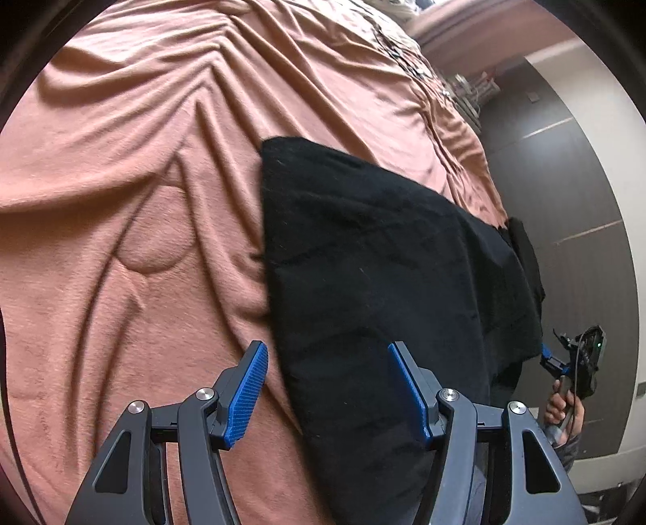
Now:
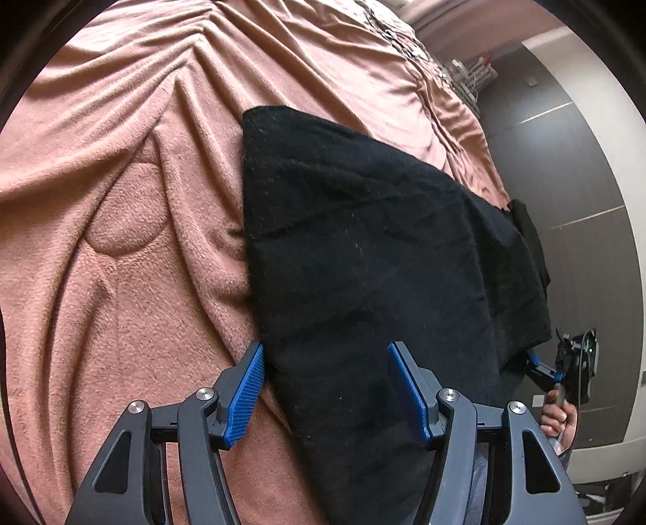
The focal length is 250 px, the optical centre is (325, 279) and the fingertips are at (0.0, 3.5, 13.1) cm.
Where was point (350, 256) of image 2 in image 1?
[356, 279]
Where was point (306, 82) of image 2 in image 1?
[318, 107]
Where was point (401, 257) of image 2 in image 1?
[402, 279]
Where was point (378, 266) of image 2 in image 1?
[381, 288]
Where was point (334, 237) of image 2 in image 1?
[342, 262]
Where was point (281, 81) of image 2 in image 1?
[295, 106]
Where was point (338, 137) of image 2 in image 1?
[348, 168]
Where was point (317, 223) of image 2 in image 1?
[328, 250]
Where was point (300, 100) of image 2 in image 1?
[312, 127]
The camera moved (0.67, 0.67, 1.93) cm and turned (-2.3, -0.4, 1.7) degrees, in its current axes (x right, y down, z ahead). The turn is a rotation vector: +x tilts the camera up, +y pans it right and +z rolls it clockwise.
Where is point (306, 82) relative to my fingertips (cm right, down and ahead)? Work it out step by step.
In image 1: (318, 107)
Lens distortion: too large to triangulate
Depth ≈ 18.0 cm
Right of the camera ≈ -1.7 cm
Down from the camera ≈ -18.5 cm
From the fingertips = (right, down, depth) − fingertips = (-1.7, -18.5, 18.0) − (0.0, 3.5, 13.1) = (-1.7, -22.0, 4.9) cm
Is that point where the fingertips would close? no
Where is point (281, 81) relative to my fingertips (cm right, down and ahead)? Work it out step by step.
In image 1: (295, 106)
Lens distortion: too large to triangulate
Depth ≈ 16.7 cm
Right of the camera ≈ -3.8 cm
Down from the camera ≈ -17.5 cm
From the fingertips = (right, down, depth) − fingertips = (-3.8, -17.5, 16.7) − (0.0, 3.5, 13.1) = (-3.8, -21.0, 3.6) cm
Is that point where the fingertips would close? no
